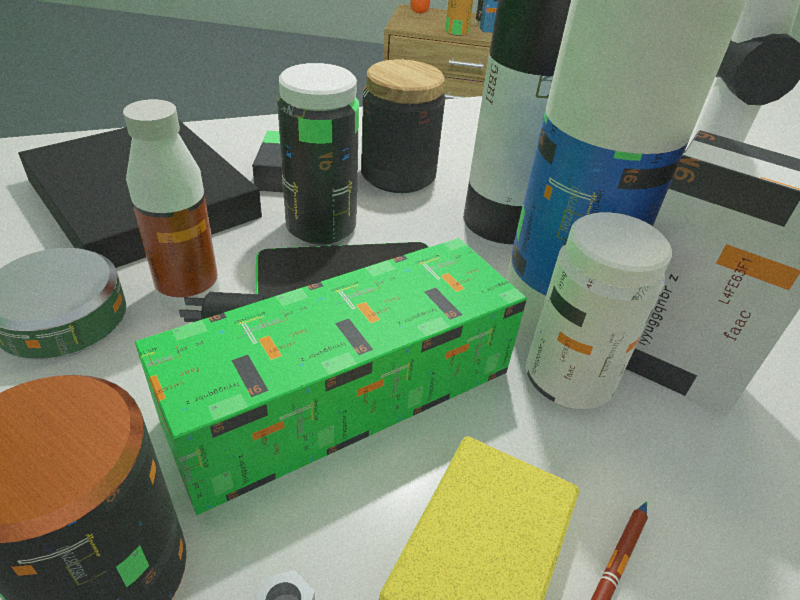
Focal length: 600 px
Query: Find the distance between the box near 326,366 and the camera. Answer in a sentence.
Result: From the lens, the box near 326,366 is about 31.6 cm away.
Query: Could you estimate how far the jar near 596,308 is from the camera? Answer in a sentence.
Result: The camera is separated from the jar near 596,308 by 33.5 cm.
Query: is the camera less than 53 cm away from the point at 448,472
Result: yep
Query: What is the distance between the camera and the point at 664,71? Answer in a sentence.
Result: The distance from the camera to the point at 664,71 is 30.9 cm.
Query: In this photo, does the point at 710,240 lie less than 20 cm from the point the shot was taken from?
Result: nope
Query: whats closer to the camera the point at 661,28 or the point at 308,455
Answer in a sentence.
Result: In this photo, of the point at 661,28 and the point at 308,455, the one closer to the camera is the point at 661,28.
